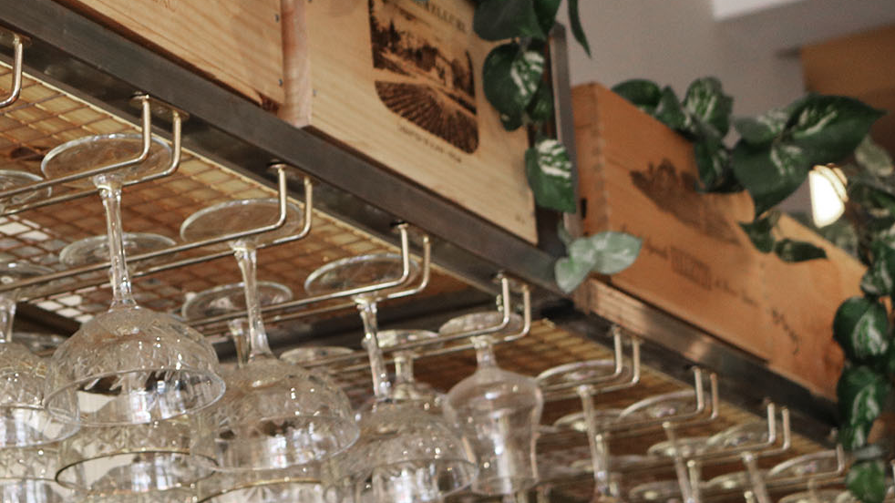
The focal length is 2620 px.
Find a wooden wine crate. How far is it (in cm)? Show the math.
Location: (706, 245)
Edges: (573, 109), (839, 368)
Size in pixels = sqrt((839 - 573)**2 + (368 - 109)**2) = 371 px
Physical size ~ 37.4 cm
Distance = focal length * physical size / size in pixels = 2620 * 37.4 / 371 = 264.1 cm
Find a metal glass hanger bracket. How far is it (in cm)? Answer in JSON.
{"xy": [187, 245], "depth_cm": 190.6}
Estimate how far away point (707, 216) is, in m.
2.694
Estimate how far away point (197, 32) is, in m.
1.893
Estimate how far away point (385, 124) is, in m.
2.097
